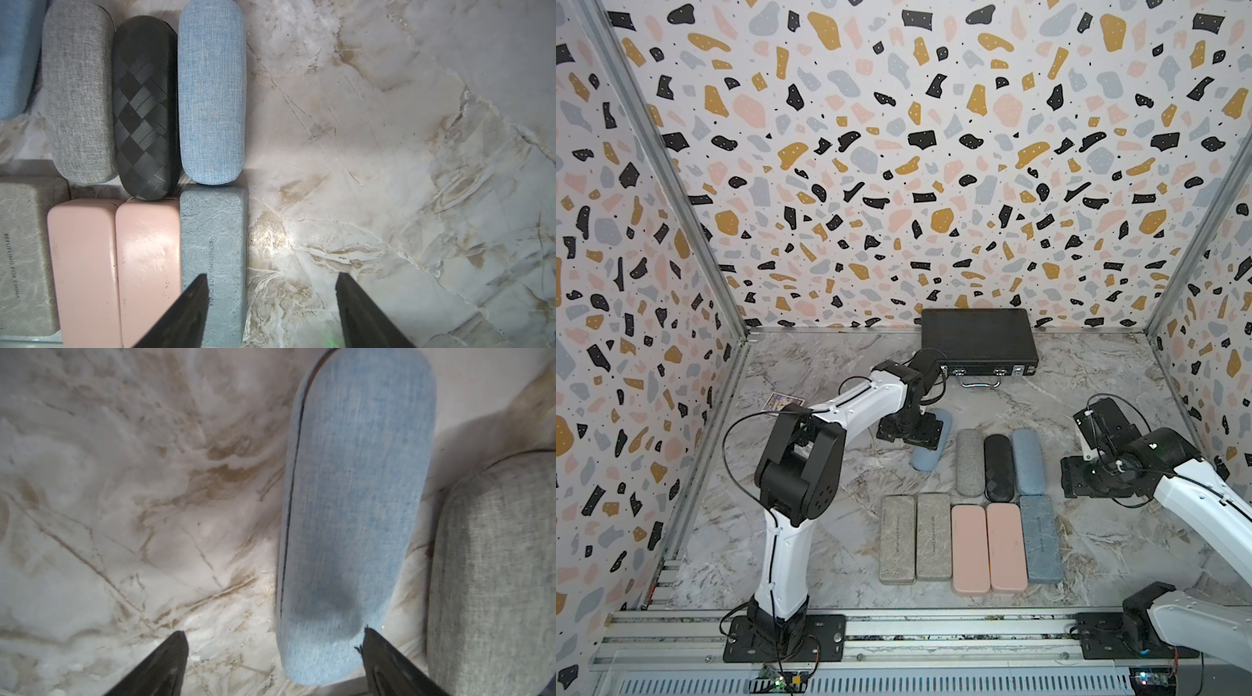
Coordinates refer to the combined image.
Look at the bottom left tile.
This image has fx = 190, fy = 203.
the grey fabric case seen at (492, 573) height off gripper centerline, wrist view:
3.3 cm up
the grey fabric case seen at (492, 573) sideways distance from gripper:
9.7 cm to the right
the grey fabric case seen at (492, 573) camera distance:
8.6 cm
